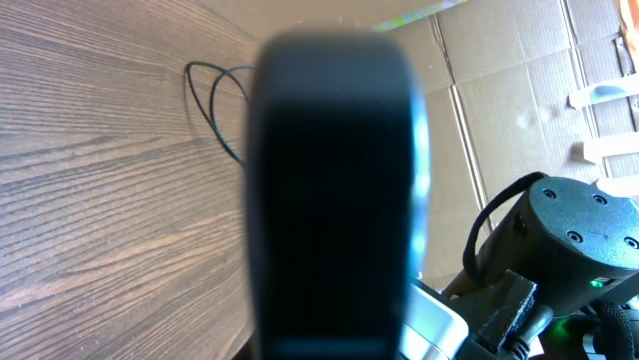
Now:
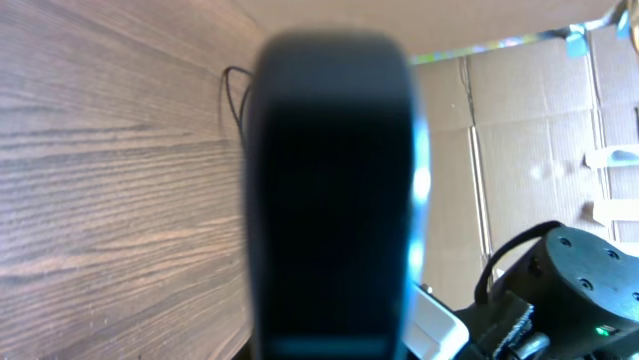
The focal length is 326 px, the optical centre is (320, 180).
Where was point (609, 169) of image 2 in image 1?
[594, 106]
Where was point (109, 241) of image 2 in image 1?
[86, 261]
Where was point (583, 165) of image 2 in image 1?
[568, 106]
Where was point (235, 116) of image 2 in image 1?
[203, 112]
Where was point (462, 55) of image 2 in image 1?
[432, 13]
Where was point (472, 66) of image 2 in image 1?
[444, 23]
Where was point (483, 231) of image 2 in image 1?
[477, 187]
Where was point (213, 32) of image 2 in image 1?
[165, 28]
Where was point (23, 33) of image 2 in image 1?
out of view
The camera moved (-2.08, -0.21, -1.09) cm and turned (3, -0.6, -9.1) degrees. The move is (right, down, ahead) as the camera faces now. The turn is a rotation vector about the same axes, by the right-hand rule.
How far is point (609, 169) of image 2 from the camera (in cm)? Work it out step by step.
Match in image 1: (594, 106)
Lens distortion: small
With the camera's turn undone = (594, 106) rotated by (-3, 0.6, 9.1) degrees = (605, 168)
Shift in x = 605 - 609 = -4 px, too small to triangulate
Depth by eye: about 85.4 cm
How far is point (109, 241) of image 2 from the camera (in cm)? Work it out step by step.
Match in image 1: (86, 261)
Lens distortion: small
With the camera's turn undone = (86, 261) rotated by (-3, 0.6, 9.1) degrees = (77, 240)
Shift in x = 77 - 109 = -32 px
Pixels from centre = 77 - 320 = -243 px
Depth = (focal length * move right - pixels from centre * move ahead) / shift = (326 * (-2.08) - (-243) * (-1.09)) / (-32) = (-678.08 - 264.87) / (-32) = -942.95 / (-32) = 29.5 cm
